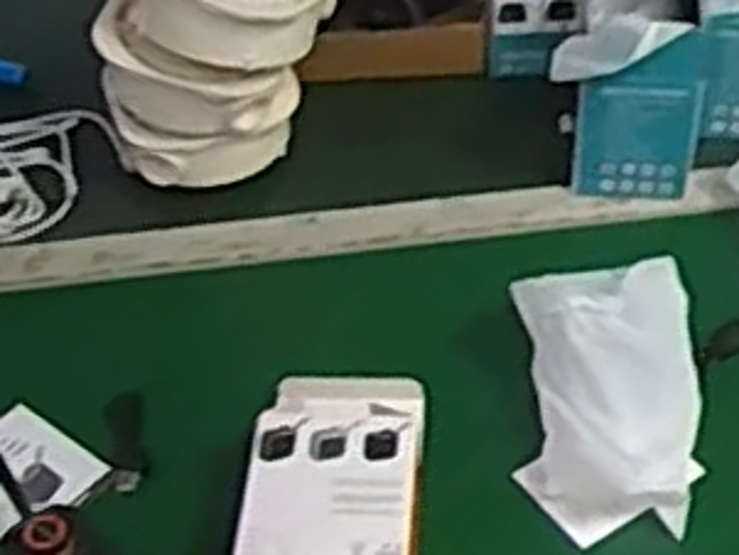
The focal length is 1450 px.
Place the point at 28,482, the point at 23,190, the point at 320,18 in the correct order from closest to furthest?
the point at 28,482 < the point at 320,18 < the point at 23,190

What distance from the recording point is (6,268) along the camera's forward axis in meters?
1.124

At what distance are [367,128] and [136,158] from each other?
19.1cm

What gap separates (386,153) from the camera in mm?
1198

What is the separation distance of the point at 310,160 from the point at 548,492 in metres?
0.393

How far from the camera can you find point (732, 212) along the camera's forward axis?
109.7 cm

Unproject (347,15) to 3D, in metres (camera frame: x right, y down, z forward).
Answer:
(-0.019, -0.226, 1.254)

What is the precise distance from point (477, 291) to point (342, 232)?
129mm

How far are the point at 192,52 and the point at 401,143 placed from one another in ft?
0.730

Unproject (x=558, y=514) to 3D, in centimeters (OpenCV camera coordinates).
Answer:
(12.0, 15.1, 92.0)

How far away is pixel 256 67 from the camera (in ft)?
3.478

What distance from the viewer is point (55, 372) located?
3.373 feet

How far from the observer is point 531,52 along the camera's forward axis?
1.232 m

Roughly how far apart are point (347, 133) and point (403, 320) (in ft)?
0.710

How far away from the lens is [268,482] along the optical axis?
868 mm

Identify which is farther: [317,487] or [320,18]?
[320,18]

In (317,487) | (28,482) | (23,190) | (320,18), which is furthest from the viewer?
(23,190)

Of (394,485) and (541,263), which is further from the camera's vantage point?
(541,263)

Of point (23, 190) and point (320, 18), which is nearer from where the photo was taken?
point (320, 18)

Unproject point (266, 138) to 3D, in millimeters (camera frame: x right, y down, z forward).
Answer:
(-80, -108, 1126)

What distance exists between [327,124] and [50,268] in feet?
0.835

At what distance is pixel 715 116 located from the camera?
114.4cm

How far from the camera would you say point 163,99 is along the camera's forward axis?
110.6cm
